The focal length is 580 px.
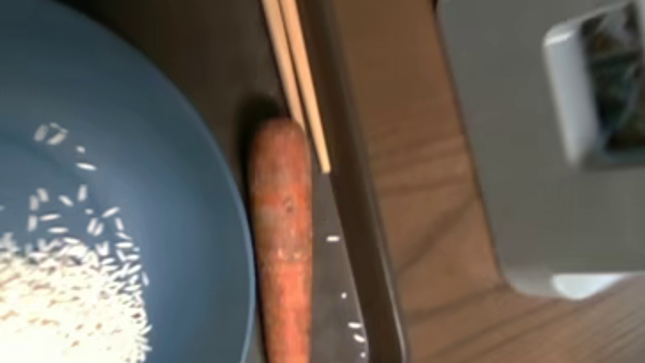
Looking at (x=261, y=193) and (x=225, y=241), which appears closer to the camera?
(x=225, y=241)

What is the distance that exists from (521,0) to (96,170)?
195 millimetres

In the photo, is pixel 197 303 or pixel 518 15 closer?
pixel 197 303

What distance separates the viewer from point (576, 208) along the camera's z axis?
272mm

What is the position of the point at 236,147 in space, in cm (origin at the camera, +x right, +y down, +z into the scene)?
(-3.9, -1.5, 25.4)

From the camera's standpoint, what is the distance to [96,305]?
21.9cm

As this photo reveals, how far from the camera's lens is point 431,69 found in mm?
306

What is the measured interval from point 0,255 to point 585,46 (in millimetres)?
252

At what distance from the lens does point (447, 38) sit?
0.307 meters

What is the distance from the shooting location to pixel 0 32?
188 mm

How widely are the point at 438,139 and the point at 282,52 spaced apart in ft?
0.318

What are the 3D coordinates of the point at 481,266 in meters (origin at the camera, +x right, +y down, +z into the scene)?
(0.084, 0.046, 0.318)

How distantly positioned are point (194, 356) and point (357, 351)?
3.56 inches

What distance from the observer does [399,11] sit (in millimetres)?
299

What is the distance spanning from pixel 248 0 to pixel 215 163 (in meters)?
0.090

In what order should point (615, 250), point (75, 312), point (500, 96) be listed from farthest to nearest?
point (500, 96) > point (615, 250) > point (75, 312)

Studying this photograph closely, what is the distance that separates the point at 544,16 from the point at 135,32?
0.564 ft

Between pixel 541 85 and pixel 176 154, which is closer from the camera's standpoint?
pixel 176 154

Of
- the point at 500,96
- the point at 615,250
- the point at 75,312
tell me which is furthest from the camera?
the point at 500,96

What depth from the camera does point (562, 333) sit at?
34.4cm

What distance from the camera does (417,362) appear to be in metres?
0.298

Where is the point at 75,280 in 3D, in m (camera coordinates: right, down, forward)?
(-0.098, 0.039, 0.216)

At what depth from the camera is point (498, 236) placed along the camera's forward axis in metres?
0.318
